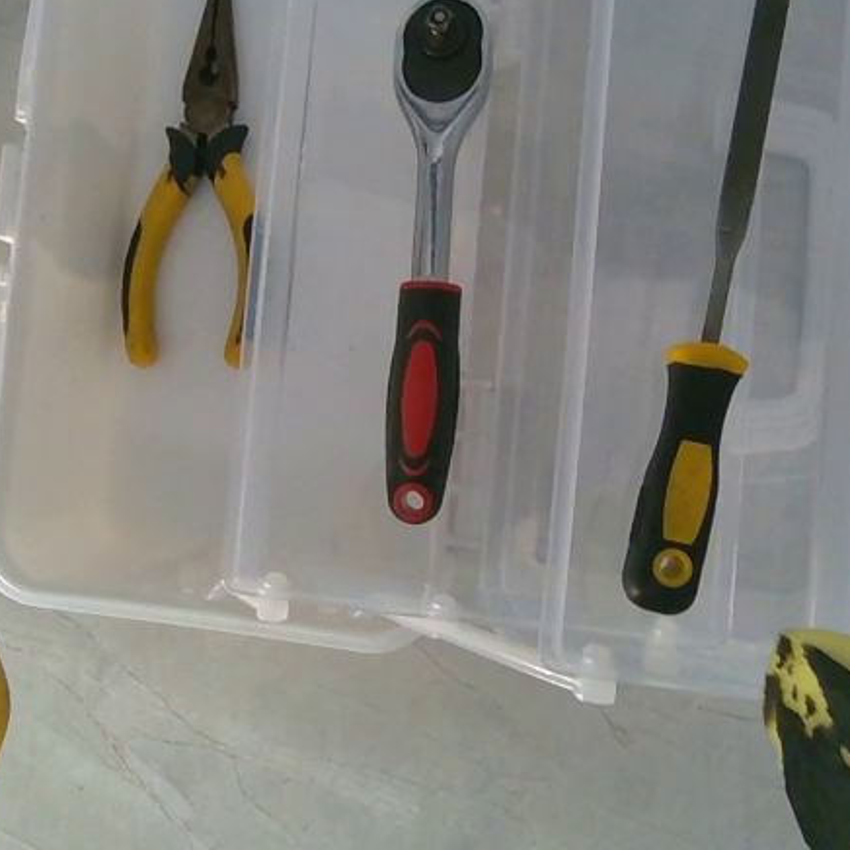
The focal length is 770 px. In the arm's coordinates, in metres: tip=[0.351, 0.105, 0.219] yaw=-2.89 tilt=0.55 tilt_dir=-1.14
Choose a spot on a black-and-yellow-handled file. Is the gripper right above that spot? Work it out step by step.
Black-and-yellow-handled file: pixel (712, 305)
Going straight down, the gripper lands at: (439, 520)
Offset right in the image ≈ 0.068 m
Offset up in the image ≈ 0.060 m
Image right, in the arm's axes = (cos(yaw), sin(yaw)) = (cos(-2.89), sin(-2.89)) = (-0.969, -0.249)
Image up, in the arm's axes = (-sin(yaw), cos(yaw)) = (0.249, -0.969)
Move = offset right * image right + offset up * image up = 0.068 * (-0.969, -0.249) + 0.060 * (0.249, -0.969) = (-0.051, -0.075) m
New position = tip + move = (0.351, 0.105) + (-0.051, -0.075) = (0.300, 0.030) m
Distance to move = sqrt((-0.051)^2 + (-0.075)^2) = 0.091 m
Lined up (within 0.02 m)? 0.091 >= 0.02, so no
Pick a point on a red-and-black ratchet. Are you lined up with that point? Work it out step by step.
Red-and-black ratchet: pixel (425, 266)
Going straight down, the gripper lands at: (439, 520)
Offset right in the image ≈ 0.001 m
Offset up in the image ≈ 0.079 m
Image right, in the arm's axes = (cos(yaw), sin(yaw)) = (cos(-2.89), sin(-2.89)) = (-0.969, -0.249)
Image up, in the arm's axes = (-sin(yaw), cos(yaw)) = (0.249, -0.969)
Move = offset right * image right + offset up * image up = 0.001 * (-0.969, -0.249) + 0.079 * (0.249, -0.969) = (0.019, -0.077) m
New position = tip + move = (0.351, 0.105) + (0.019, -0.077) = (0.370, 0.028) m
Distance to move = sqrt(0.019^2 + (-0.077)^2) = 0.079 m
Lined up (within 0.02 m)? 0.079 >= 0.02, so no
